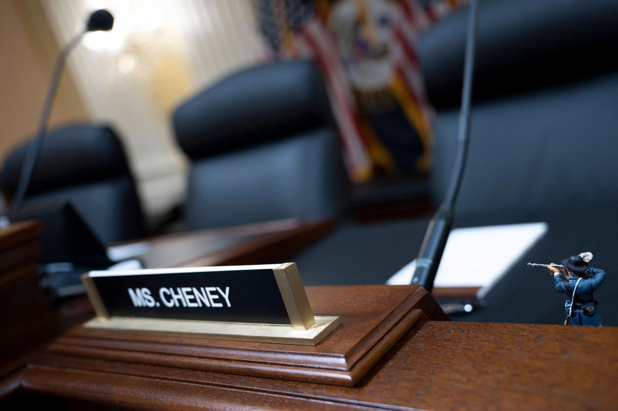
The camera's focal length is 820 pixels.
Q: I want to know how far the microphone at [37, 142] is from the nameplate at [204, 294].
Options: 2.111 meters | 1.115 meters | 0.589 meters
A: 1.115 meters
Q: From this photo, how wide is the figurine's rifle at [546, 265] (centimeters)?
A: 0.4 centimeters
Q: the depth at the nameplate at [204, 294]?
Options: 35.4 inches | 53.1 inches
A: 35.4 inches
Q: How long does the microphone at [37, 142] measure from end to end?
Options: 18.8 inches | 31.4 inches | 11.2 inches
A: 18.8 inches
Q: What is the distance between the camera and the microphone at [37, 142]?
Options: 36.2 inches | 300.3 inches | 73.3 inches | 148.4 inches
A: 73.3 inches
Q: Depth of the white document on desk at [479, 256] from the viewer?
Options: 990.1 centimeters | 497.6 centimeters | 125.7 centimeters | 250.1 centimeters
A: 125.7 centimeters
